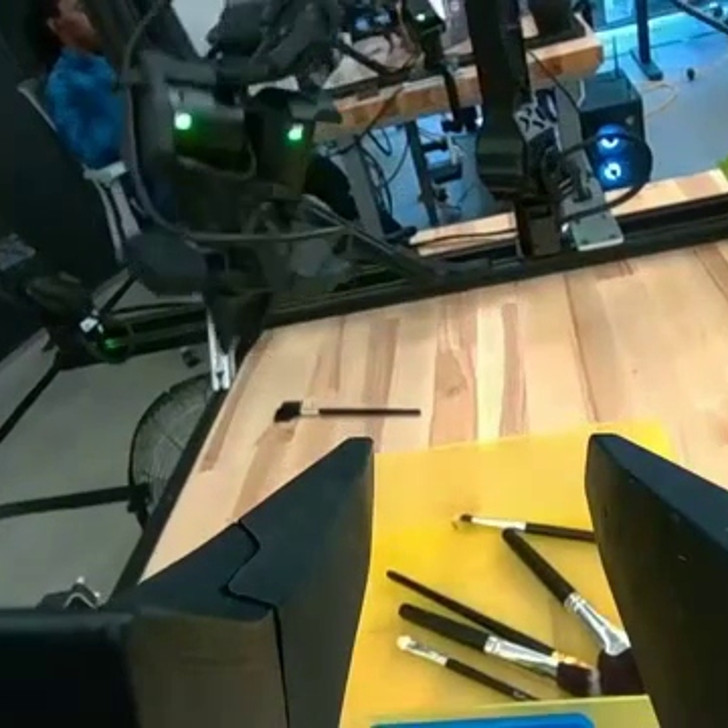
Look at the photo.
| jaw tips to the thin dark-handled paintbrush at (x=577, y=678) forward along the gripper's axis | 18 cm |
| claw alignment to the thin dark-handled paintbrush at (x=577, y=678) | right: 7 cm; down: 24 cm |
